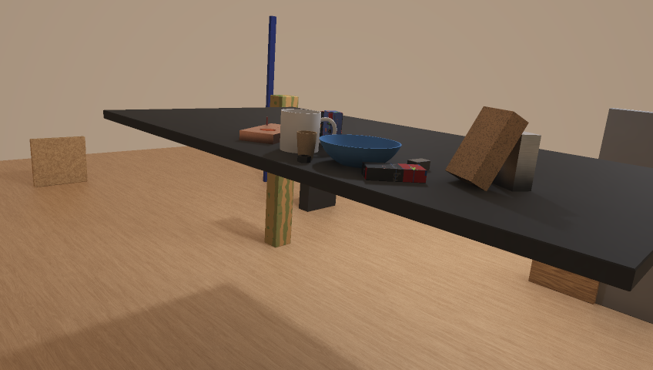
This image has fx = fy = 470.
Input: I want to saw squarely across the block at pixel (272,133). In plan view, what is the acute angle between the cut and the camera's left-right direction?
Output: Approx. 17°
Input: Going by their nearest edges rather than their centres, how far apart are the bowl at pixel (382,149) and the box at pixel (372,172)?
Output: Approx. 1.8 cm
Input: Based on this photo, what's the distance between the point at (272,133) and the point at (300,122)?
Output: Approx. 14.3 cm
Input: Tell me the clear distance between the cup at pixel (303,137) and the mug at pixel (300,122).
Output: Approx. 2.3 cm
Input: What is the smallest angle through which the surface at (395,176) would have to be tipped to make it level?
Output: Approx. 90°
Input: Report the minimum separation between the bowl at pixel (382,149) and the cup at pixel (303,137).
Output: Approx. 1.0 cm
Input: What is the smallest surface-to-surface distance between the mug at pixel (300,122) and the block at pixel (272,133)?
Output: Approx. 3.9 cm
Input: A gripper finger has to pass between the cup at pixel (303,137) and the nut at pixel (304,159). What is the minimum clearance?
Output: Approx. 1.7 cm
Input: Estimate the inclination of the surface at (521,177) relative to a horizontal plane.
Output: Approx. 90°
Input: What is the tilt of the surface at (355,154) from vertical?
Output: Approx. 32°
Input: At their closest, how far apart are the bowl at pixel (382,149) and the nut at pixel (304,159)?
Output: Approx. 3.2 cm
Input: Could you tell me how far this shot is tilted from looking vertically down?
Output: Approx. 76°
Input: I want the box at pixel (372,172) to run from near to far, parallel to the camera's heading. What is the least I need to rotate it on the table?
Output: Approx. 84°
